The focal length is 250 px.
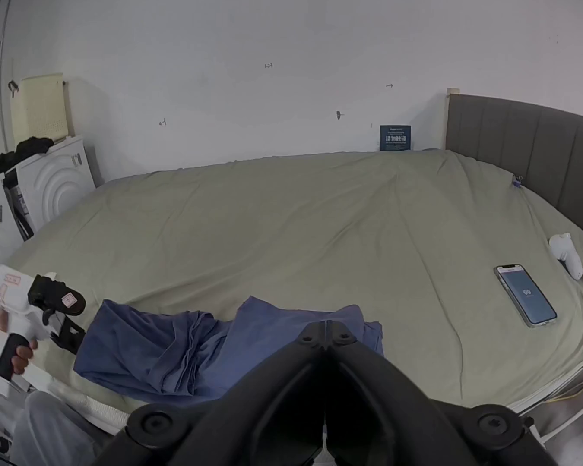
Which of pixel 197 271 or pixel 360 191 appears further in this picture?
pixel 360 191

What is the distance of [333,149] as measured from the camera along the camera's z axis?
1236 mm

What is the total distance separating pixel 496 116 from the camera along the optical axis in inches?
24.21

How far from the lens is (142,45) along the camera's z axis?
3.151ft

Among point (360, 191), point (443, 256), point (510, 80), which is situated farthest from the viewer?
point (510, 80)

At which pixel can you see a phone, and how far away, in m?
[524, 294], 0.278 m

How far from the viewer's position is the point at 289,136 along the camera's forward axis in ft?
3.98

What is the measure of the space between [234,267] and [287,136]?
0.95 meters

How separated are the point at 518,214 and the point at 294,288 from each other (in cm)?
59.6

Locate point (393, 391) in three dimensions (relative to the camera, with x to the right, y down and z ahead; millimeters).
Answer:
(28, 47, 57)

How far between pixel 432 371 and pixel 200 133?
1393mm

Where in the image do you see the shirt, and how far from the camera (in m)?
(180,351), 0.290 m

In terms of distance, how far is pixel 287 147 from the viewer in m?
1.25

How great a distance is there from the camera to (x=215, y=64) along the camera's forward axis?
3.394ft

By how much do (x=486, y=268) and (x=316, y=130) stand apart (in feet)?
3.47

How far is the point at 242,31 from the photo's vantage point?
94.0 centimetres

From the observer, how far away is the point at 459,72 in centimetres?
92.6

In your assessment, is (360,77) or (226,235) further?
(360,77)

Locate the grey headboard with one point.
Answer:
(562, 165)

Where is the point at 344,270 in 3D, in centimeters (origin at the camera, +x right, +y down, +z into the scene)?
(9.1, 6.6, 41.6)
